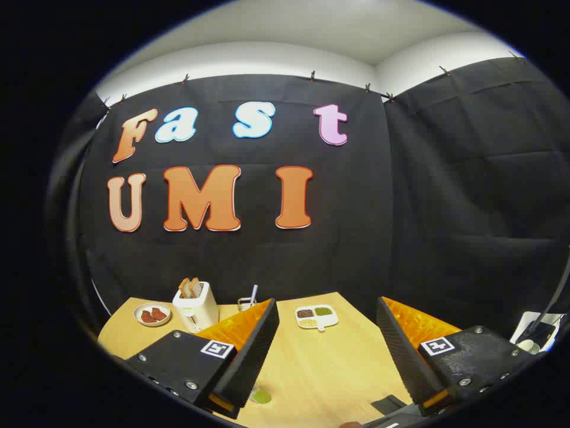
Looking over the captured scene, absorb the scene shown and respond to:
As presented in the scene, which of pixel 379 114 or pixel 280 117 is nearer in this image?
pixel 280 117

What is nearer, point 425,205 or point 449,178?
point 449,178

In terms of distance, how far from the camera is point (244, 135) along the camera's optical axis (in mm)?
818

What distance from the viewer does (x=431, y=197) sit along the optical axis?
73.8cm

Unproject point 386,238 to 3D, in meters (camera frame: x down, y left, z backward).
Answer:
(0.146, -0.533, -0.926)

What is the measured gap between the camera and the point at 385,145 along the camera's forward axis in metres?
0.983

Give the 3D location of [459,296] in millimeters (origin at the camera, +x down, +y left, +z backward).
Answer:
(427, -743, -520)

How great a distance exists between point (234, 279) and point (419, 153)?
3.799ft

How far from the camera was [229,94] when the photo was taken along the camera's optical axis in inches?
31.80

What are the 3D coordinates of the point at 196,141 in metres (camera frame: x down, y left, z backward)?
(-0.373, 0.426, -0.775)

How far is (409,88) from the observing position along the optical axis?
796 millimetres

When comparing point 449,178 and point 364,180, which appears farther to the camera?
point 364,180

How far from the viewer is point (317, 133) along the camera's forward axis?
0.893 m

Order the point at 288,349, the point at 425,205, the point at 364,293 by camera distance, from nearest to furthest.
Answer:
the point at 288,349
the point at 425,205
the point at 364,293

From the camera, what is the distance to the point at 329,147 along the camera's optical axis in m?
0.904

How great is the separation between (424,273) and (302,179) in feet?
2.619

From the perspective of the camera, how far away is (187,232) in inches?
29.89

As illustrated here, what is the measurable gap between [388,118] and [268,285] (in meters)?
1.331

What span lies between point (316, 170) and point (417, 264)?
74.6cm

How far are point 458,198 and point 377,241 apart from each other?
0.481 metres

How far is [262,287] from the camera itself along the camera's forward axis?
0.806 meters

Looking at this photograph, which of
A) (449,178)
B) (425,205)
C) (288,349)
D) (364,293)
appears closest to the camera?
(288,349)

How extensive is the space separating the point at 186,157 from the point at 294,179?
1.672 feet
